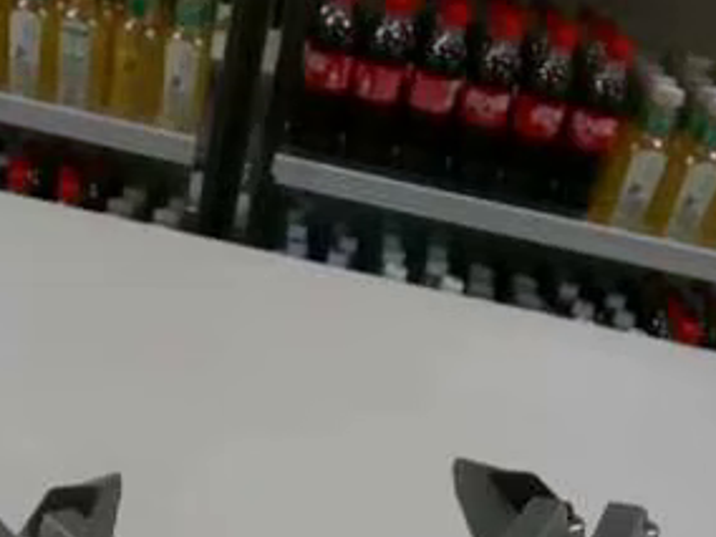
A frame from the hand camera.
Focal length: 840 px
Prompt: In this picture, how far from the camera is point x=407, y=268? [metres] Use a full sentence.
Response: The estimated depth of point x=407, y=268 from the camera is 1.294 metres.

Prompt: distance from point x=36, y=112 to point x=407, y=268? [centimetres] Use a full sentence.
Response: From point x=36, y=112 to point x=407, y=268 it is 58.2 centimetres.

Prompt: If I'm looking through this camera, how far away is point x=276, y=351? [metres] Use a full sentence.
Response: Looking through the camera, point x=276, y=351 is about 0.517 metres away.

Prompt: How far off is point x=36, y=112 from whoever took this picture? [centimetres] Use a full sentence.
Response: Measured from the camera, point x=36, y=112 is 110.0 centimetres away.

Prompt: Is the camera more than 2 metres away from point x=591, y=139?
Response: No.

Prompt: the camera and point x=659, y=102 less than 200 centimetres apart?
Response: Yes.

